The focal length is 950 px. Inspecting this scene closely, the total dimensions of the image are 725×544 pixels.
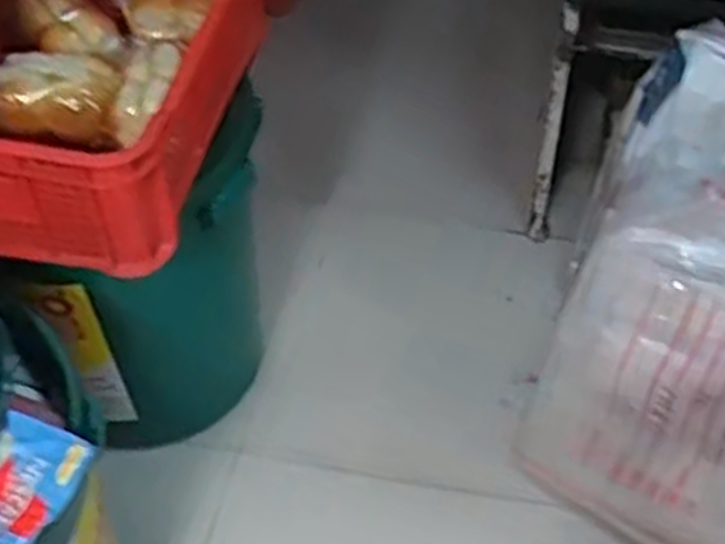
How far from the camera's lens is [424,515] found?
4.824 feet

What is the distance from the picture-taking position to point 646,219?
3.844 ft

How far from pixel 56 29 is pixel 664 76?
846 mm

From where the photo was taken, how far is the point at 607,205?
1.295 m

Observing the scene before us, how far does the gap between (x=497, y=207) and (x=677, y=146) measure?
637mm

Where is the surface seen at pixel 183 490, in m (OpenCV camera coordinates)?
(-0.262, 0.322, 1.471)

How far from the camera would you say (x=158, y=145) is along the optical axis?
3.319 ft

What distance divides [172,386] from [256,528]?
24.4 centimetres

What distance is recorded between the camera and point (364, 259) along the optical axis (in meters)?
1.969

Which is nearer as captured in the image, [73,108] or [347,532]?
[73,108]

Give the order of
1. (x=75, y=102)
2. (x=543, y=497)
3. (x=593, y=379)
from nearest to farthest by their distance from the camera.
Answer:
(x=75, y=102), (x=593, y=379), (x=543, y=497)

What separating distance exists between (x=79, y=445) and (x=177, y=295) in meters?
0.402

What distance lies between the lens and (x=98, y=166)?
96.7cm

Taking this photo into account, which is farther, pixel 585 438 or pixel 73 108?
pixel 585 438

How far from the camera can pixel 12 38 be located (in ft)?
4.147

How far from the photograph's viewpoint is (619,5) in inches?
56.19

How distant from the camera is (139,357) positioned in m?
1.394

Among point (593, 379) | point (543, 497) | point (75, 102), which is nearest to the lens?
point (75, 102)

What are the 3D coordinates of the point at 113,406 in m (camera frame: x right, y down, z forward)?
(-0.355, 0.192, 1.433)

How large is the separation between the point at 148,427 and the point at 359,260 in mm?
632

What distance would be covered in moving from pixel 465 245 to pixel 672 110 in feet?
1.958

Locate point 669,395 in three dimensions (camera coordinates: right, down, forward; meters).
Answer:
(0.409, 0.165, 1.242)

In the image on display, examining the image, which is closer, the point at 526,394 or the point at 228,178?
the point at 228,178
